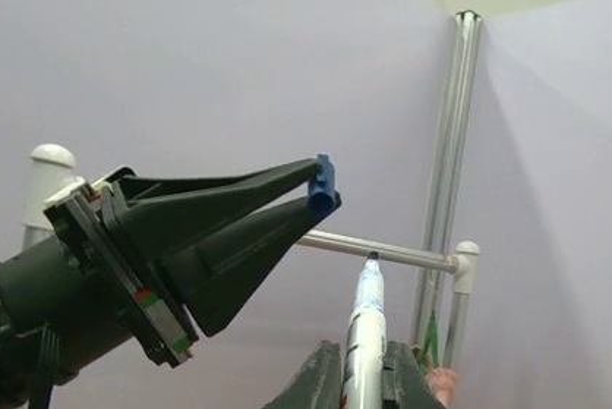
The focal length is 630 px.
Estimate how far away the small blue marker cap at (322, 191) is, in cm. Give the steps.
Actual span ≈ 2.7 cm
Endpoints: (322, 154), (322, 219)
Span in the image = 219 − 154 = 65 px
Distance from the camera = focal length × actual span ÷ span in the image = 630 × 2.7 ÷ 65 = 26.2 cm
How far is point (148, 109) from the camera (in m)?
0.679
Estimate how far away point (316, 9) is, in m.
0.794
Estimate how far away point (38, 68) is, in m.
0.611
